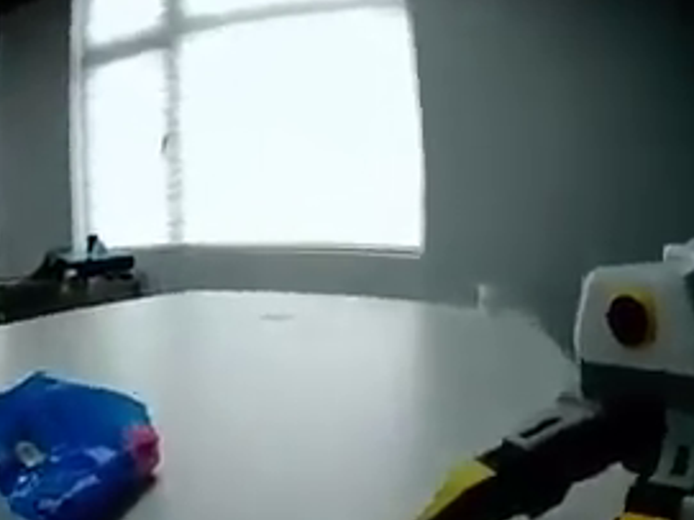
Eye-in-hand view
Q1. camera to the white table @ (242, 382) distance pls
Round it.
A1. 0.6 meters

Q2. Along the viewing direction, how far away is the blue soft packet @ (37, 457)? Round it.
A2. 0.2 meters

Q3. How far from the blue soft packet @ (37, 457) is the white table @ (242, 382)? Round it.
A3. 0.3 meters

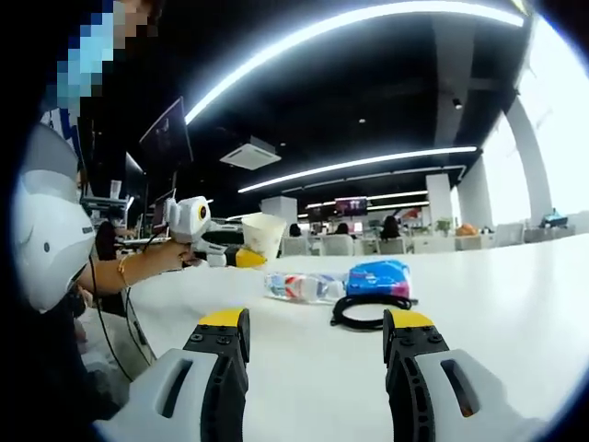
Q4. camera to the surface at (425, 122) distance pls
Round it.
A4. 2.9 meters

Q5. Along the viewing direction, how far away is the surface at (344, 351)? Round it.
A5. 0.2 meters

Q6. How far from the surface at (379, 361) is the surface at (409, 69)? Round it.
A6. 3.0 meters

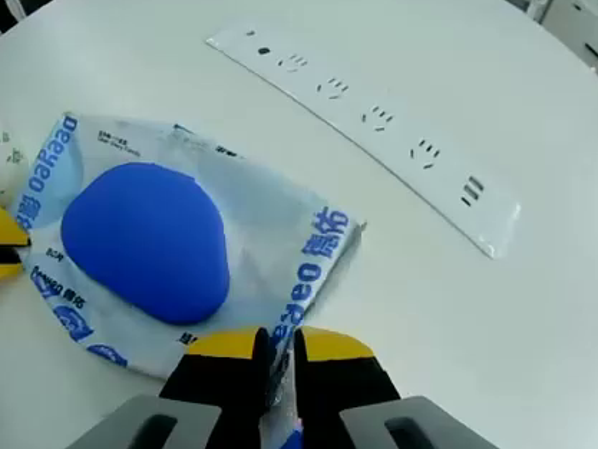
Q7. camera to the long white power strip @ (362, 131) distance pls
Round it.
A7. 0.2 meters

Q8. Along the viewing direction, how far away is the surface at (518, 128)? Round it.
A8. 0.2 meters

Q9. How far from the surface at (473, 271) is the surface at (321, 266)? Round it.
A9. 0.1 meters

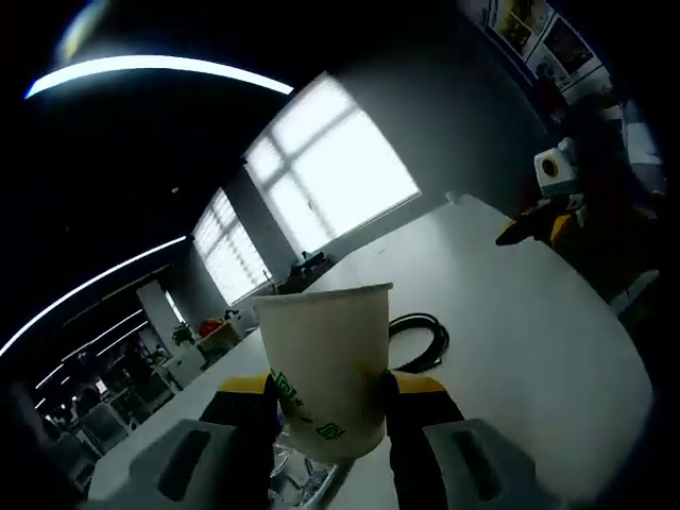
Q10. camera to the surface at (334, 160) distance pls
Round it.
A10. 2.5 meters

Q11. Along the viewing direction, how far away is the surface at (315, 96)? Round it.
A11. 2.2 meters

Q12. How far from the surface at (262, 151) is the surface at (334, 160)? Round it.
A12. 1.2 meters

